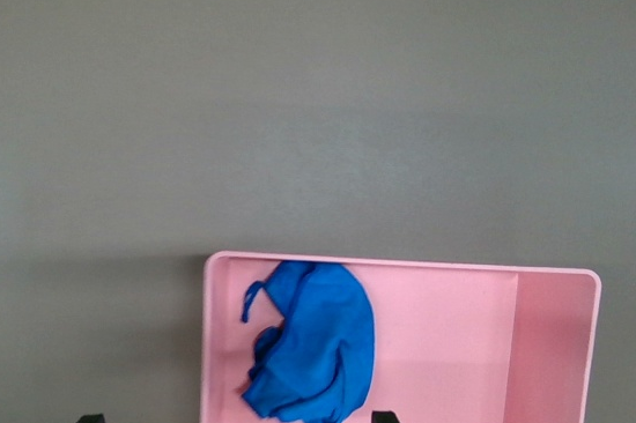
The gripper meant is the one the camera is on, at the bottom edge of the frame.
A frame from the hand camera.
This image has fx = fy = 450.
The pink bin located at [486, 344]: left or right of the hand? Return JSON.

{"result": "right"}

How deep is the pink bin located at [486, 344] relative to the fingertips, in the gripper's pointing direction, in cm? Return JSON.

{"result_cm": 29.7}

